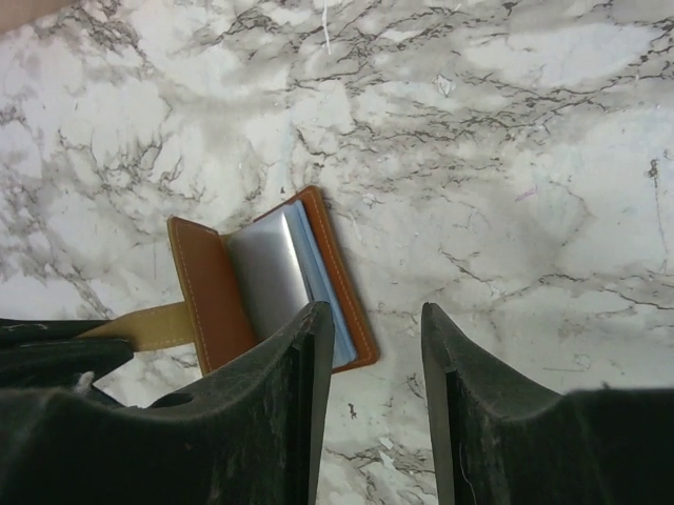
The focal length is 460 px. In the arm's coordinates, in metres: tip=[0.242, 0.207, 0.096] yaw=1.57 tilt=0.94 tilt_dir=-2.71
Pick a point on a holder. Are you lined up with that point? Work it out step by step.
Holder: pixel (205, 300)
Where the gripper would land, going straight down: (468, 286)
Gap right in the image ~ -0.123 m
Gap up in the image ~ -0.008 m
Image right, in the arm's axes = (cos(yaw), sin(yaw)) = (cos(1.57), sin(1.57)) = (0.001, 1.000)
Image up, in the arm's axes = (-sin(yaw), cos(yaw)) = (-1.000, 0.001)
Move = gap right * image right + gap up * image up = -0.123 * (0.001, 1.000) + (-0.008) * (-1.000, 0.001) = (0.008, -0.123) m
Target = tip + move = (0.242, 0.207) + (0.008, -0.123) = (0.250, 0.084) m
Length of the move = sqrt(0.008**2 + (-0.123)**2) = 0.123 m
Lined up (within 0.02 m)? 0.123 >= 0.02, so no
